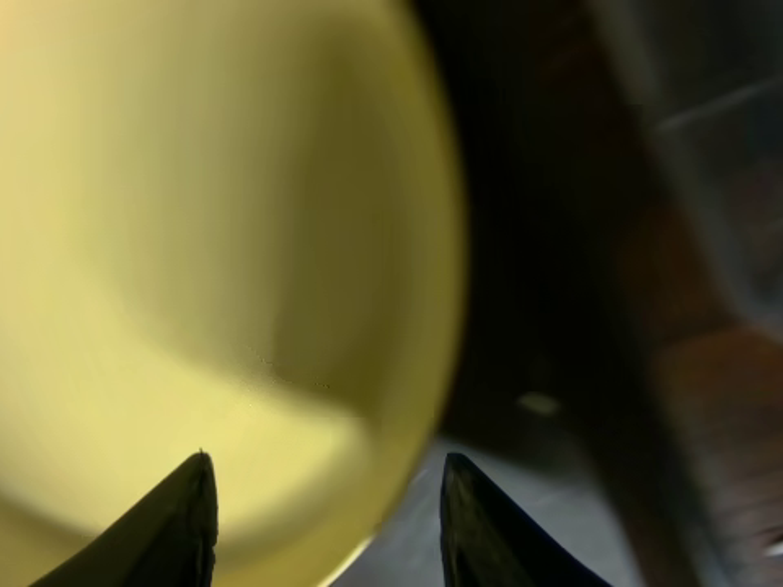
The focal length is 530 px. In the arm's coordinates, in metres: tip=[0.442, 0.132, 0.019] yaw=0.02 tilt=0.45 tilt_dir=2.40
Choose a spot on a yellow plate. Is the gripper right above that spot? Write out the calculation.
Yellow plate: pixel (136, 225)
Spot straight below the gripper: (361, 435)
Gap right in the image ~ -0.058 m
Gap up in the image ~ 0.046 m
Image right, in the arm's axes = (cos(yaw), sin(yaw)) = (cos(0.02), sin(0.02)) = (1.000, 0.020)
Image up, in the arm's axes = (-sin(yaw), cos(yaw)) = (-0.020, 1.000)
Move = gap right * image right + gap up * image up = -0.058 * (1.000, 0.020) + 0.046 * (-0.020, 1.000) = (-0.059, 0.045) m
Goal = tip + move = (0.442, 0.132) + (-0.059, 0.045) = (0.383, 0.177) m
Length of the move = sqrt((-0.059)**2 + 0.045**2) = 0.074 m
Lined up (within 0.02 m)? 0.074 >= 0.02, so no
